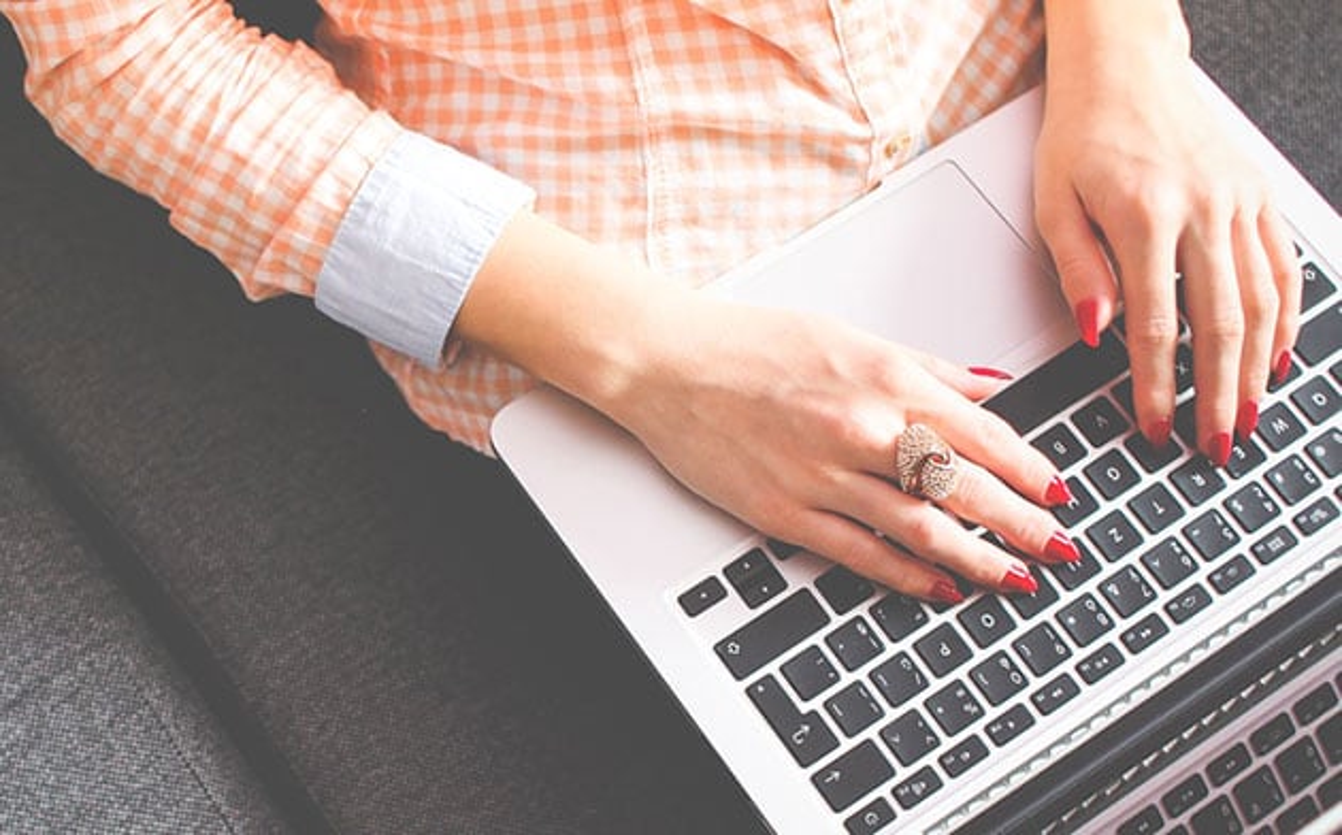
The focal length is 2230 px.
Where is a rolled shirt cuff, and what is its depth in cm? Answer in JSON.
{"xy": [416, 243], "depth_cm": 85.2}
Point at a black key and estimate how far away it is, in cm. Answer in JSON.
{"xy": [1059, 384], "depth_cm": 84.1}
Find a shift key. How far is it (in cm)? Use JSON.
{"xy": [772, 633], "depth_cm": 81.0}
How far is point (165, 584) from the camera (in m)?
0.94
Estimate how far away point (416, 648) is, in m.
0.93
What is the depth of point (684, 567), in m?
0.82
